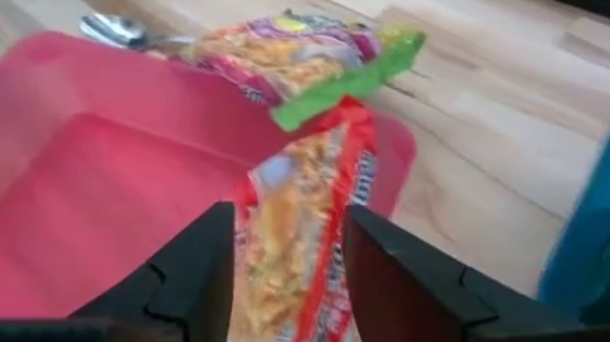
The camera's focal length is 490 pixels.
Someone sees this photo reflected in a mirror. Which half, left or right, should they look at to find the part of the pink tray at (98, 140)? -> Right
To bring the pink tray at (98, 140) to the middle of the view, should the viewport pan right or left? -> Left
